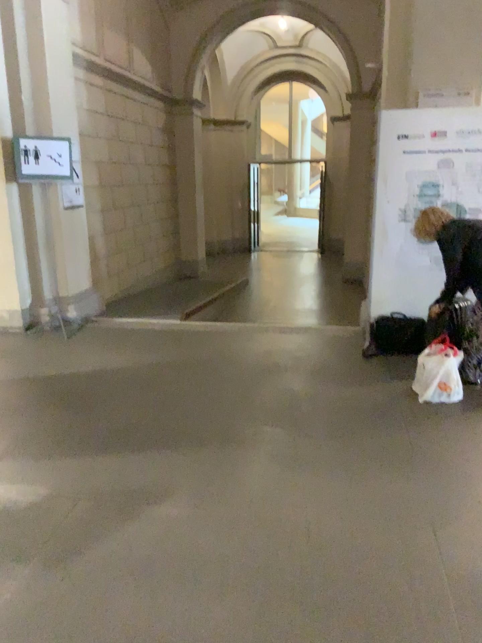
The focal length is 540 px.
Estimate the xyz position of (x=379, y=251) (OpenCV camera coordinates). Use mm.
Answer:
(1141, -569, 4469)

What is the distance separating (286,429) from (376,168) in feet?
7.53

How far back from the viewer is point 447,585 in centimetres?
199

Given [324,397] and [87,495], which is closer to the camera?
[87,495]

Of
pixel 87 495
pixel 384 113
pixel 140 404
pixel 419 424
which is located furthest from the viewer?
pixel 384 113

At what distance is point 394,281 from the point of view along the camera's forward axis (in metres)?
4.52

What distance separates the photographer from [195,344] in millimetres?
4816

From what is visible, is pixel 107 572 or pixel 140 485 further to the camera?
pixel 140 485

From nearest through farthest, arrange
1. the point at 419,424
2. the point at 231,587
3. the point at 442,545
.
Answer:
the point at 231,587
the point at 442,545
the point at 419,424

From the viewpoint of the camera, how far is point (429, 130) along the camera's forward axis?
13.6 ft

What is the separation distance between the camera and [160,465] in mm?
2824

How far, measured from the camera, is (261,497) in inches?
99.8

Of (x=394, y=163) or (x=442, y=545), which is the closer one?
(x=442, y=545)

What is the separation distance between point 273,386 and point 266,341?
1.01 m

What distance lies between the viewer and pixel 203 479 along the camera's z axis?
2686 mm

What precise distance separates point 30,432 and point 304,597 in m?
1.99

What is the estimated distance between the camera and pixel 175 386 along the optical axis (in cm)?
390

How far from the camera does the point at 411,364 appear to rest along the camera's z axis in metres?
4.26

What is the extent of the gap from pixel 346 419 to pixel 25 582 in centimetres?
201

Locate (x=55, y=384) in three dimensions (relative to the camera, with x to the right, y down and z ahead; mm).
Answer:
(-1371, 475, 3941)

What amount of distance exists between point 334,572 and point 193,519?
25.9 inches

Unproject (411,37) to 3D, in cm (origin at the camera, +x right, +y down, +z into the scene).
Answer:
(133, -221, 422)

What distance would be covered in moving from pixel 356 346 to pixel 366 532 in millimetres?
2554
